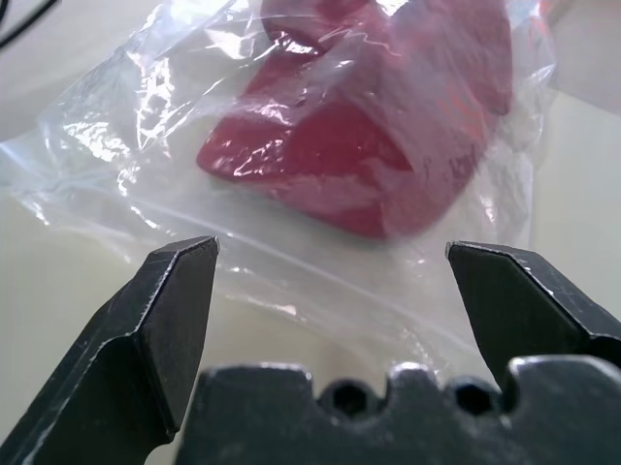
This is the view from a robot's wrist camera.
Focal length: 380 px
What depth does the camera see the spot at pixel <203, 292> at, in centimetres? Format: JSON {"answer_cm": 9}
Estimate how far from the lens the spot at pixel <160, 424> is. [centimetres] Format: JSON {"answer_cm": 6}
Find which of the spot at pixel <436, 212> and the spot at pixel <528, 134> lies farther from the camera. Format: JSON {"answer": "spot at pixel <528, 134>"}
